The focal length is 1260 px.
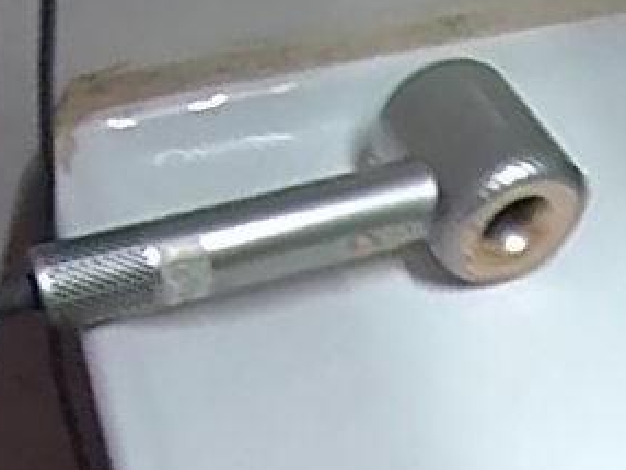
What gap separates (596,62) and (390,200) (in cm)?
19.3

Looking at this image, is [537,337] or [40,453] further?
[40,453]

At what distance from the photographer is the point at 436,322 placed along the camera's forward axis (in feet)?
1.94

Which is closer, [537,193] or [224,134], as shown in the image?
[537,193]

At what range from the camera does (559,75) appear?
0.69 m

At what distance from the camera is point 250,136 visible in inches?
25.99

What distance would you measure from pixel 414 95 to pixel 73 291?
0.19m

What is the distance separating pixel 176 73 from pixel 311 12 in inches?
3.12

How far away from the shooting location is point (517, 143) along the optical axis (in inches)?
22.46

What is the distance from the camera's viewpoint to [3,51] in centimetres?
62.0

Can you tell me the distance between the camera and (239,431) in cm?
53.9

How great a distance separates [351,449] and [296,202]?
0.11m

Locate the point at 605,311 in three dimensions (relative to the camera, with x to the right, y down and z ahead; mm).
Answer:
(140, 37, 602)

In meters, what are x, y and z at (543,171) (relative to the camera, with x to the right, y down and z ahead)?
(0.103, -0.028, 0.559)

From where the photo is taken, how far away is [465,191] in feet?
1.86

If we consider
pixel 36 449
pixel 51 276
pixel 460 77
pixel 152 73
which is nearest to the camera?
pixel 51 276

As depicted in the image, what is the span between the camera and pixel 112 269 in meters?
0.53

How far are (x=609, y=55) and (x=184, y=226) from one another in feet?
0.92

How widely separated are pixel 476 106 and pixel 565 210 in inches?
2.58

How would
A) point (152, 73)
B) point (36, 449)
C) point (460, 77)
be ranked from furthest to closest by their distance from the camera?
1. point (36, 449)
2. point (152, 73)
3. point (460, 77)

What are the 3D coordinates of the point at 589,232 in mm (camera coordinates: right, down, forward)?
(139, -1, 629)

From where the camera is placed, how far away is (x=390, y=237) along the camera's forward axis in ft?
1.89
